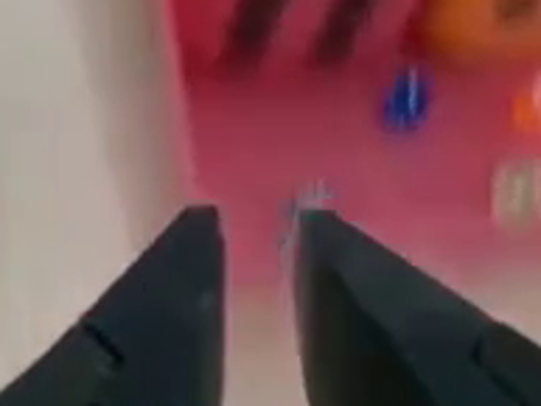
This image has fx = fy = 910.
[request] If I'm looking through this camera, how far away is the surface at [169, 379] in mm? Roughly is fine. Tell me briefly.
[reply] I'd estimate 68mm.
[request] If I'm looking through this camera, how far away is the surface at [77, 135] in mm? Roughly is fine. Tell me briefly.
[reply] I'd estimate 298mm.
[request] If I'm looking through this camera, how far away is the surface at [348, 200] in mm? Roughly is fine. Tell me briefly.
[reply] I'd estimate 307mm.
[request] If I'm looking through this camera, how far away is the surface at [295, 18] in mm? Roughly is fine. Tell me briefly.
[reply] I'd estimate 281mm.
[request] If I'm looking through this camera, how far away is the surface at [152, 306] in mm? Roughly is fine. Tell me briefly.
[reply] I'd estimate 79mm.
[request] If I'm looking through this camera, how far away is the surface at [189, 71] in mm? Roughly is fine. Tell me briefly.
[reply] I'd estimate 314mm.
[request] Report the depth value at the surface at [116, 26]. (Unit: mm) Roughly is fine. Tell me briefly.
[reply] Looks like 315mm.
